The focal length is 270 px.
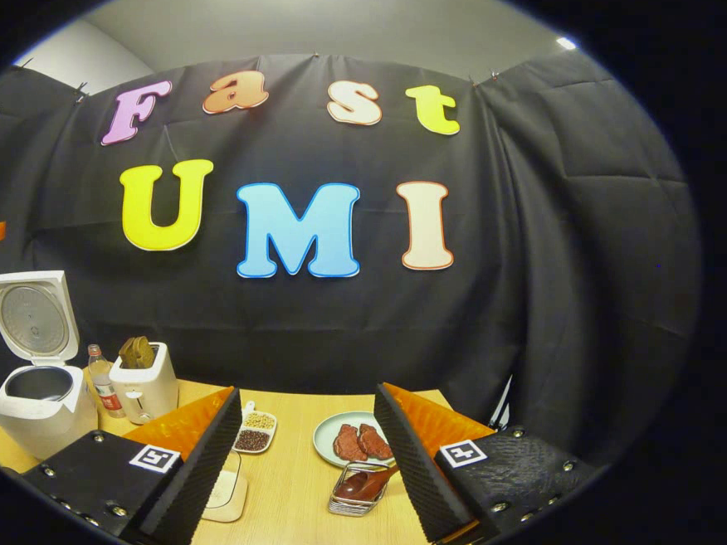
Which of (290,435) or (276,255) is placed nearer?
(290,435)

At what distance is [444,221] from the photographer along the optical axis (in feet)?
2.610

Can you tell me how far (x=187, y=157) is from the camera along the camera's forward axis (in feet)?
2.014

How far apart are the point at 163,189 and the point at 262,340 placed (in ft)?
1.991

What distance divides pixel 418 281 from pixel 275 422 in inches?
22.40

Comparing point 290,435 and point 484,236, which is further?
point 484,236

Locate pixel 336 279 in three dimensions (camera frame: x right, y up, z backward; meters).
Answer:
(-0.073, -0.023, -0.729)

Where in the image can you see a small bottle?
(104,387)

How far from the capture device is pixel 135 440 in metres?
0.053

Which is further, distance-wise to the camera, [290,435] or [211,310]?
[211,310]

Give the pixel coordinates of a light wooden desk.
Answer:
(286, 506)

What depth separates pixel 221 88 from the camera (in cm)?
63.3

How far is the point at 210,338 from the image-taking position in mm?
654

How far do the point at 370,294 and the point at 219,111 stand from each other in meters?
0.827

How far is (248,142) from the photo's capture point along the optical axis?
661mm

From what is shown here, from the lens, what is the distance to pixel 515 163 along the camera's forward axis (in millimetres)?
789

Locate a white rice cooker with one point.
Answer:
(36, 406)

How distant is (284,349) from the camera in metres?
0.703

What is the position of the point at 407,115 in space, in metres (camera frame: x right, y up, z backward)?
(0.189, 0.620, -0.788)

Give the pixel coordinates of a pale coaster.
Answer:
(226, 493)

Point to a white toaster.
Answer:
[147, 390]

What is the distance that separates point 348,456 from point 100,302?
0.901m

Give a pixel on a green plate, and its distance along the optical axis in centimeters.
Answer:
(326,440), 44.7 centimeters
